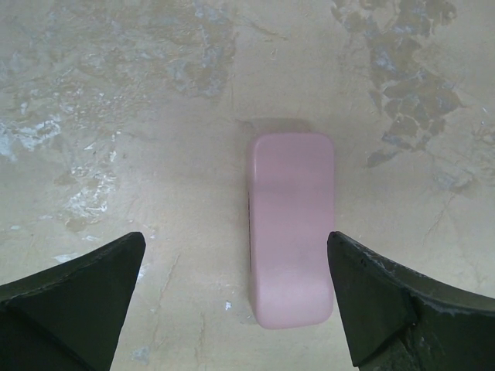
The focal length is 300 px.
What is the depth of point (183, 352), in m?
0.267
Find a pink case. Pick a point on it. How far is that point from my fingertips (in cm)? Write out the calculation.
Where the fingertips would meet: pixel (234, 238), depth ≈ 14.8 cm
Pink case: pixel (291, 179), depth ≈ 23.9 cm
Forward = object depth - fingertip depth = 23.9 - 14.8 = 9.1 cm
Right of the fingertips ≈ 4.0 cm
Down from the fingertips ≈ -3.2 cm
Straight-line distance = √(forward² + right² + down²) = √(9.1² + 4.0² + (-3.2)²) = 10.4 cm
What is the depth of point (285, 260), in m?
0.244
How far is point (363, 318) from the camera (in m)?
0.104
